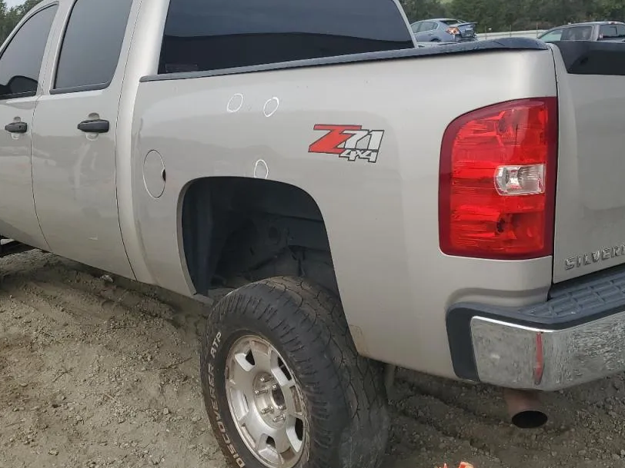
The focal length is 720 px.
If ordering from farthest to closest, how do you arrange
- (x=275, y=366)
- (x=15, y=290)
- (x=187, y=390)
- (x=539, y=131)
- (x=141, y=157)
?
(x=15, y=290) → (x=187, y=390) → (x=141, y=157) → (x=275, y=366) → (x=539, y=131)

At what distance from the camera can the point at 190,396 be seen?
138 inches

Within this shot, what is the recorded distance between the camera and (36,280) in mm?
5537

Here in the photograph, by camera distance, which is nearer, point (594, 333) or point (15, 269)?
point (594, 333)

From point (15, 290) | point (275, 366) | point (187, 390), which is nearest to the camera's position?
point (275, 366)

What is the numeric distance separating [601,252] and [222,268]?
5.67ft

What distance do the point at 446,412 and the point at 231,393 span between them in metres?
1.01

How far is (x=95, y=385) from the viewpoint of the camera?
146 inches

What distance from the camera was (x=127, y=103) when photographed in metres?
3.09

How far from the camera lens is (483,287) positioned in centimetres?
189

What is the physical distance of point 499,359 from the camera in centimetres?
187

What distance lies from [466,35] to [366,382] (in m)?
21.8

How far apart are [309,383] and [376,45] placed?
7.48 feet

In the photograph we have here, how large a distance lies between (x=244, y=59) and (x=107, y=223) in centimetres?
101

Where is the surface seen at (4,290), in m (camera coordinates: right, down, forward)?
(-2.25, 0.41, 5.34)

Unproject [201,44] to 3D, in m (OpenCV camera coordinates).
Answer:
(-0.51, -0.87, 3.29)

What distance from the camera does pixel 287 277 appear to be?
2.65m

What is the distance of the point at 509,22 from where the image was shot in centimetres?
4484

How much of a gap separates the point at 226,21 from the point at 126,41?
0.48 meters

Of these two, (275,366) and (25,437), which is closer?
(275,366)

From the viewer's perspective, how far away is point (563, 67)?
183 centimetres

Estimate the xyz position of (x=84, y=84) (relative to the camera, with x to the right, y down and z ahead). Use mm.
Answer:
(-1105, -725, 3517)

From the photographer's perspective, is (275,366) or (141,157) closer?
(275,366)
